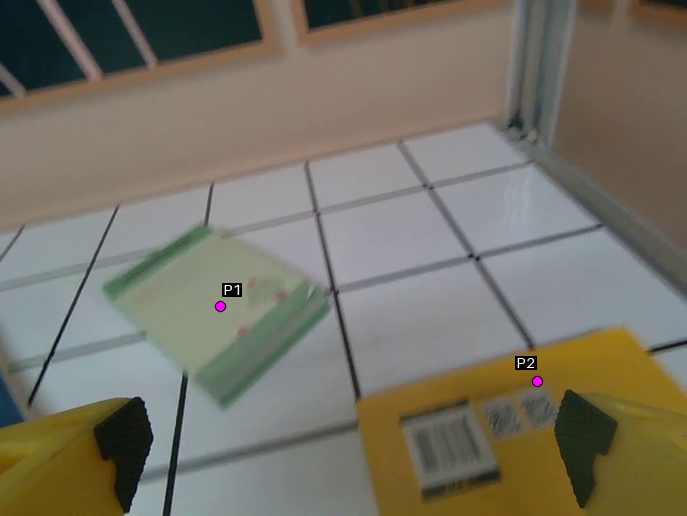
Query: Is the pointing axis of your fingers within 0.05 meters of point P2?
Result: no
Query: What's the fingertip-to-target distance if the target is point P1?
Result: 0.204 meters
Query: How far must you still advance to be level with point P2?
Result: 0.087 meters
